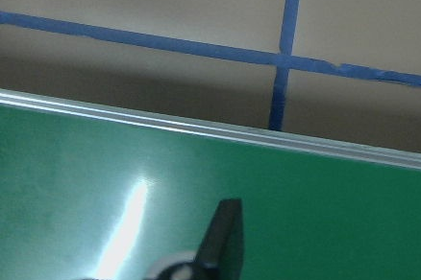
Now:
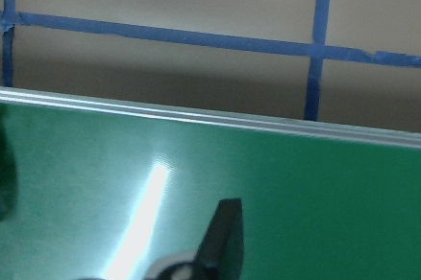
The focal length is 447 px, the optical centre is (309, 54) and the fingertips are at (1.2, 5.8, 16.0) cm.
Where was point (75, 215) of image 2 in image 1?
[58, 217]
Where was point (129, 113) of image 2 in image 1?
[109, 118]
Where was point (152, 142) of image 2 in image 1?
[135, 148]
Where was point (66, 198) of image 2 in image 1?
[48, 199]
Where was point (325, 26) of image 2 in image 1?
[292, 37]
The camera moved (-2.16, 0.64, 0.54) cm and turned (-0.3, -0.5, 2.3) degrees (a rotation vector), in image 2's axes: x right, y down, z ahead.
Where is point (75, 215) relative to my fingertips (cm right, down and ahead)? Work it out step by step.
Same point in image 1: (58, 217)
Lens distortion: small
With the camera's turn undone = (58, 217) rotated by (0.3, 0.5, -2.3) degrees = (70, 223)
Parallax in y = 223 - 215 = 8 px, too small to triangulate
Estimated depth: about 28.7 cm
Right of the camera = (x - centre x) * depth / focal length = (75 - 309) * 28.7 / 447 = -15.0 cm
Down from the camera = (y - centre y) * depth / focal length = (215 - 54) * 28.7 / 447 = 10.3 cm
Offset = (right, down, depth) - fingertips = (-15.0, 10.3, 28.7) - (1.2, 5.8, 16.0) = (-16.2, 4.5, 12.7) cm
If I closed now, would that point be between the fingertips? no
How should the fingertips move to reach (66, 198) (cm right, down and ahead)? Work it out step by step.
Same point in image 1: (48, 199)
Lens distortion: small
With the camera's turn undone = (48, 199) rotated by (0.3, 0.5, -2.3) degrees = (60, 206)
Parallax in y = 206 - 198 = 8 px, too small to triangulate
Estimated depth: about 28.6 cm
Right of the camera = (x - centre x) * depth / focal length = (66 - 309) * 28.6 / 447 = -15.5 cm
Down from the camera = (y - centre y) * depth / focal length = (198 - 54) * 28.6 / 447 = 9.2 cm
Offset = (right, down, depth) - fingertips = (-15.5, 9.2, 28.6) - (1.2, 5.8, 16.0) = (-16.7, 3.4, 12.6) cm
If I closed now, would that point be between the fingertips? no
